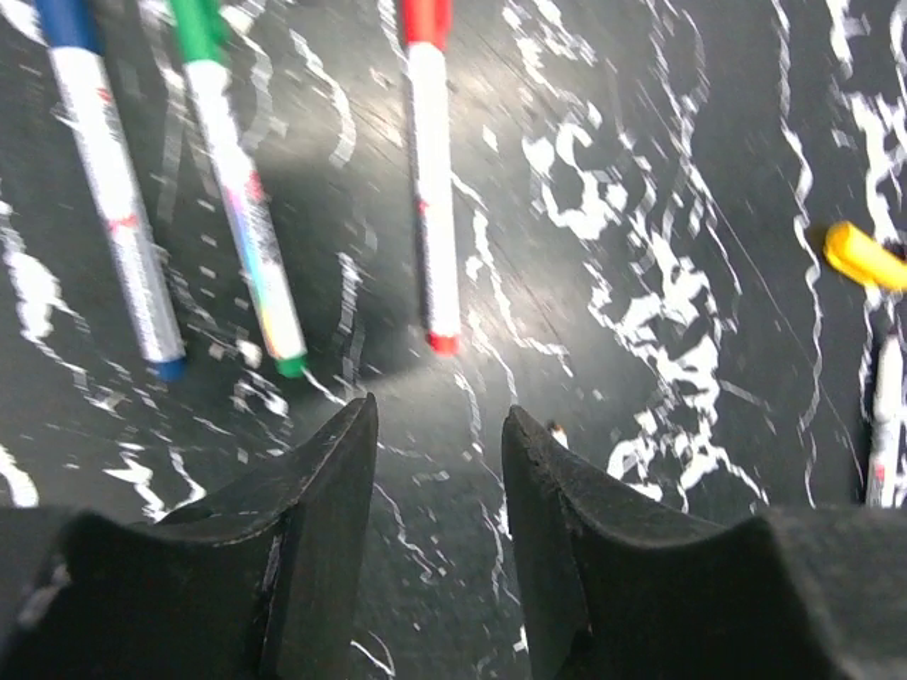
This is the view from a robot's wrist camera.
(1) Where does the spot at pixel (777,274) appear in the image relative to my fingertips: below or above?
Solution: Above
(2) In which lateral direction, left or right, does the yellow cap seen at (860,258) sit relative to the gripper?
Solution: Right
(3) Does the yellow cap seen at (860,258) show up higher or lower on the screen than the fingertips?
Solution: Higher
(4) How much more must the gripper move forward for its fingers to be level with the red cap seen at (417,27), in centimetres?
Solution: About 10.2 centimetres
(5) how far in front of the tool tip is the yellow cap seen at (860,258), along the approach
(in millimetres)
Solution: About 92 millimetres
